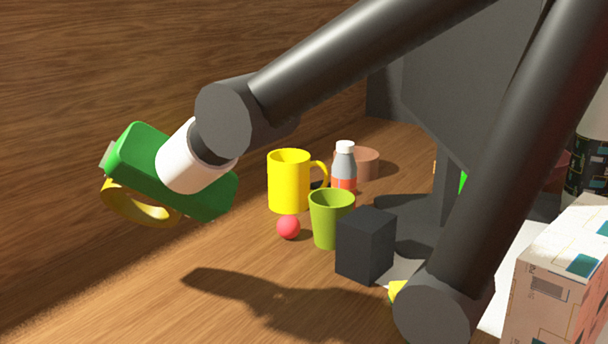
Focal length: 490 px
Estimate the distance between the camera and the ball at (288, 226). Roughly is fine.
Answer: Roughly 80 cm.
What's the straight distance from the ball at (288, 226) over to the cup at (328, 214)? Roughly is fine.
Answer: Roughly 8 cm.
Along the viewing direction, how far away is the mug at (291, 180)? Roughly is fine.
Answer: Roughly 88 cm.
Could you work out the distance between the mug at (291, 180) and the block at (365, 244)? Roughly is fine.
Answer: Roughly 24 cm.
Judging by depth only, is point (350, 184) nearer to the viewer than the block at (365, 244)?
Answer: No.
